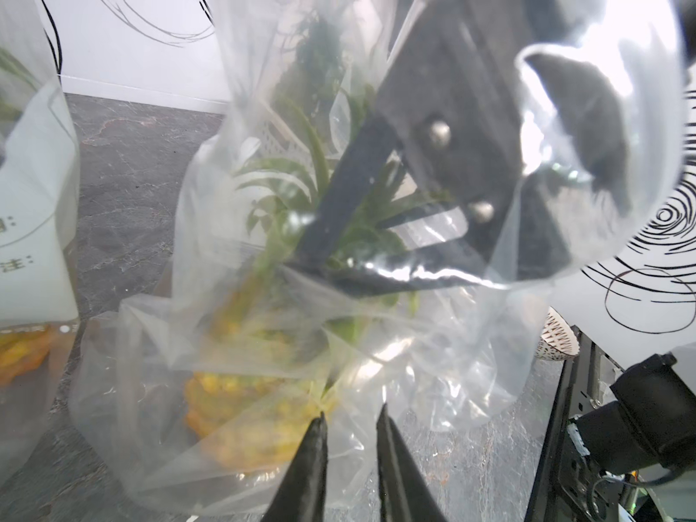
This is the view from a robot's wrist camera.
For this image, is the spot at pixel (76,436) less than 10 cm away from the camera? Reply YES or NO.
NO
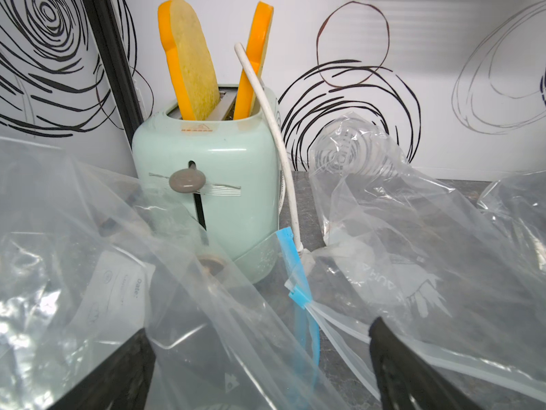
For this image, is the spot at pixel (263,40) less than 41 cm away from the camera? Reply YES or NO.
YES
